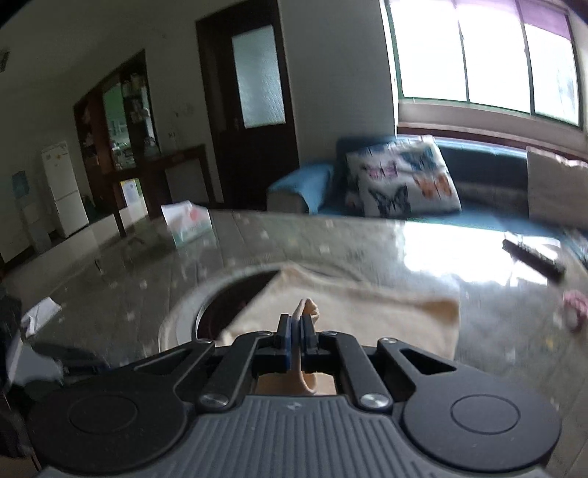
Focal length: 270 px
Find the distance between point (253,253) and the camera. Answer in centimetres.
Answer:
54.7 cm
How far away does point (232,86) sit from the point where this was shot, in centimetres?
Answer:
225.2 cm
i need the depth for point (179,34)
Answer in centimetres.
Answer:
183.9 cm
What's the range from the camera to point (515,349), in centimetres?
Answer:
24.4 cm
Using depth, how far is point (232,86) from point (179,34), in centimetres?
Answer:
83.9 cm
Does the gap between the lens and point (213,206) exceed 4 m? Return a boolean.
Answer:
false
